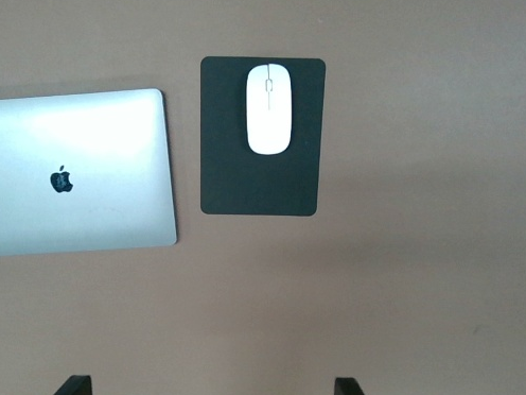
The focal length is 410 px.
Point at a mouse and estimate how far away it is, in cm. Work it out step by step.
Pixel: (269, 84)
Endpoints: (268, 64), (268, 154)
Span in the image = 154 − 64 = 90 px
Physical span ≈ 11.3 cm
Depth = focal length × physical span / span in the image = 410 × 11.3 / 90 = 51.5 cm
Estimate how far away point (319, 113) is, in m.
0.55
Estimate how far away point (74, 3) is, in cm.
51.8
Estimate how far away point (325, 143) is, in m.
0.56
